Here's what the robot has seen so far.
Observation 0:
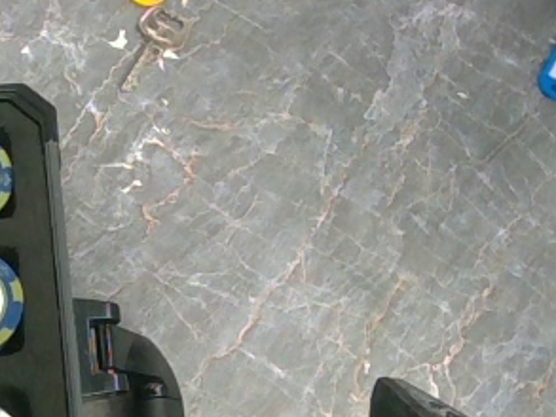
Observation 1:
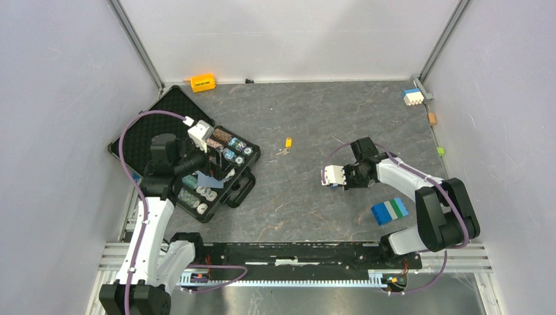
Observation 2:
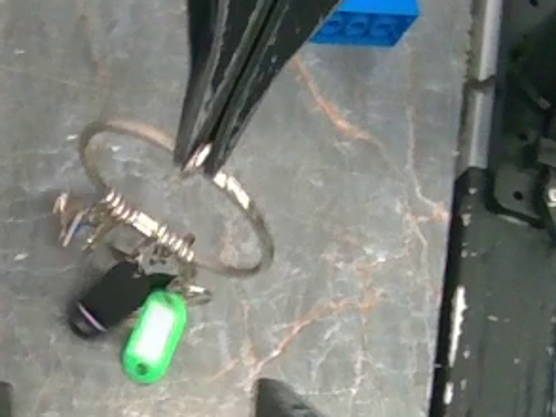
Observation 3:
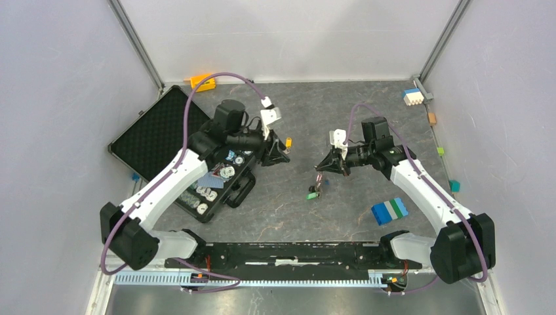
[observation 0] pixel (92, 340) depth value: 0.290 m.
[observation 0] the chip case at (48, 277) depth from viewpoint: 0.289 m.
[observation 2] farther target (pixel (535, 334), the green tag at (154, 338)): Pixel (535, 334).
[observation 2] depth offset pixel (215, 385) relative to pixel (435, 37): -0.134 m.
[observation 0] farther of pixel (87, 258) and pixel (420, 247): Pixel (420, 247).
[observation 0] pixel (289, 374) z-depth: 0.368 m.
